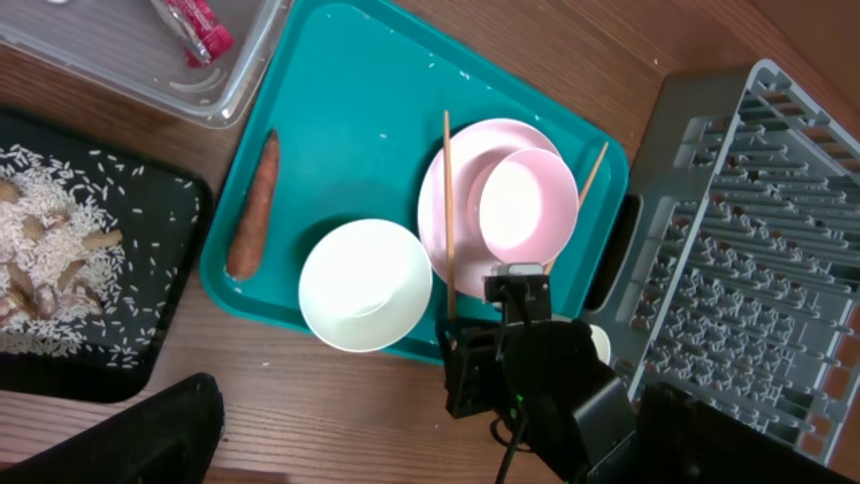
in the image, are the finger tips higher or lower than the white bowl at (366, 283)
Lower.
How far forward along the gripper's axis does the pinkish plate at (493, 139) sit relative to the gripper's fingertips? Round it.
37 centimeters.
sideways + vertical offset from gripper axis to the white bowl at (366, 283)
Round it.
Left by 6 centimeters, down by 14 centimeters.
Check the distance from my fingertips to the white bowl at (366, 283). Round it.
32 centimeters.
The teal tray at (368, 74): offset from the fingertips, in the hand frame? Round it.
Left by 6 centimeters, up by 4 centimeters, forward by 35 centimeters.
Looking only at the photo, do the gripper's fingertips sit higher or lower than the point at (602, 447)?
Higher.
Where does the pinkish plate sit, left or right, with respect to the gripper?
Right.
